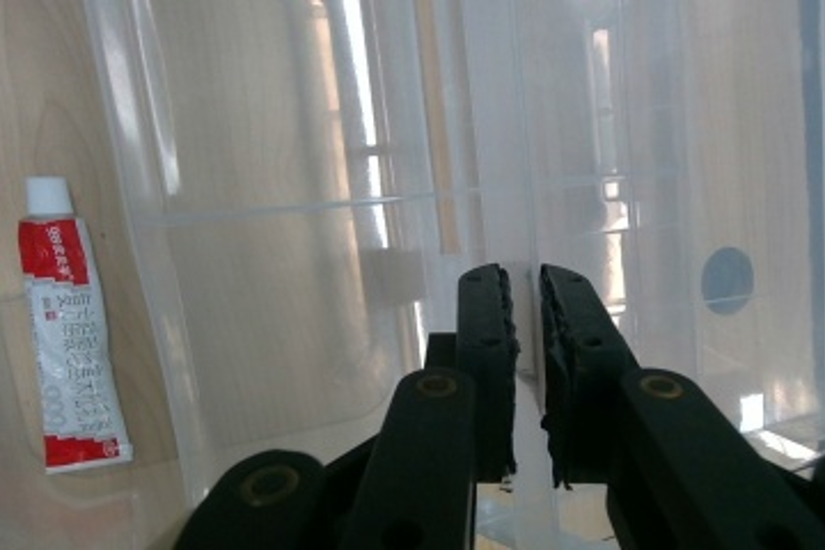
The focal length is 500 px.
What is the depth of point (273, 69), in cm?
21.3
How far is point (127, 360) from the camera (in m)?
0.206
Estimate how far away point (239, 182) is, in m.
0.214
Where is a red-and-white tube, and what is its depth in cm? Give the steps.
Position in the image: (69, 344)
Edge pixels: (49, 176), (90, 467)
Size in pixels = sqrt((90 - 49)^2 + (467 - 176)^2) = 294 px
Real size: about 11.5 cm
Depth = focal length * real size / size in pixels = 500 * 11.5 / 294 = 19.6 cm
